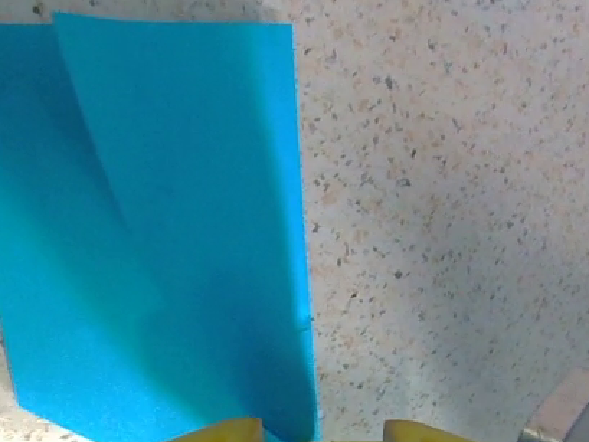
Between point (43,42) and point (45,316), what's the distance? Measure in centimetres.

7.1 cm

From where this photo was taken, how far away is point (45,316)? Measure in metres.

0.153 m

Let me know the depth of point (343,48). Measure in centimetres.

19.6 cm

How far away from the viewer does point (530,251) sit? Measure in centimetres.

27.0 cm

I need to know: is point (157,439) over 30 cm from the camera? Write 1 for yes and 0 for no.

0

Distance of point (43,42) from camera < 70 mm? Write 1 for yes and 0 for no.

0

